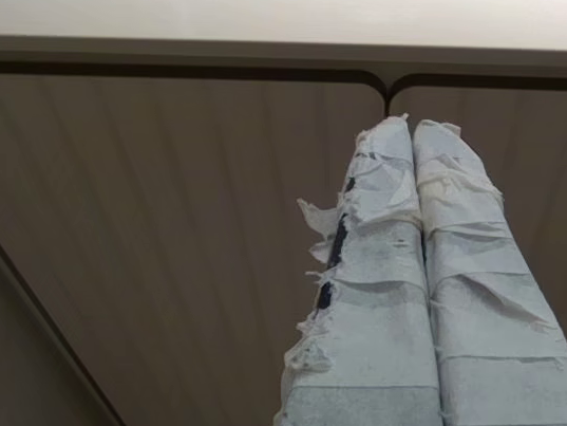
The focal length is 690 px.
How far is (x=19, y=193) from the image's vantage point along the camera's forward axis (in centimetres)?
71.2

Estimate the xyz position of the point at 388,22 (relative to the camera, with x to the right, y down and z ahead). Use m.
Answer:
(0.081, -0.147, 0.521)

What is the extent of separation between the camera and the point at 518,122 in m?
0.54

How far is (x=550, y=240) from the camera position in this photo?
2.157 feet

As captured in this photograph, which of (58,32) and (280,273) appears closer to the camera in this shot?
(58,32)

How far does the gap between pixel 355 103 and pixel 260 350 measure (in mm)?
476

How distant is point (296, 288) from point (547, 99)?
37.6 cm

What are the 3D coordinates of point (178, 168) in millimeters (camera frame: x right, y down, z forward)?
(-95, -42, 648)

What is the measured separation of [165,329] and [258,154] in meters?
0.38

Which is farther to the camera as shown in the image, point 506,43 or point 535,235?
point 535,235

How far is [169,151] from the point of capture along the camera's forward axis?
24.80 inches

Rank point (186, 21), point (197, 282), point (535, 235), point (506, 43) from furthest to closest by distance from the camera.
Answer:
point (197, 282)
point (535, 235)
point (186, 21)
point (506, 43)

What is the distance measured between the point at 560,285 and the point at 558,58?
1.028 feet

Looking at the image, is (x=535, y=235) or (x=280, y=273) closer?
(x=535, y=235)

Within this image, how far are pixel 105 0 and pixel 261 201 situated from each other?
8.95 inches

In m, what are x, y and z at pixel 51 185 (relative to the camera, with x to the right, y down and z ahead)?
(-0.225, -0.028, 0.695)

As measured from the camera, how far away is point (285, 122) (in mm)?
580

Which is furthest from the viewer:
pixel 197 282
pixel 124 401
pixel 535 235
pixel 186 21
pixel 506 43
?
pixel 124 401

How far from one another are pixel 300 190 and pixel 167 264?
0.21 m

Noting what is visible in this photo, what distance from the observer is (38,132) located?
633mm

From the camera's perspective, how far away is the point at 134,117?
1.969ft

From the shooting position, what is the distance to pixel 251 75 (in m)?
0.55

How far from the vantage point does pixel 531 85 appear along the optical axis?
1.691 feet
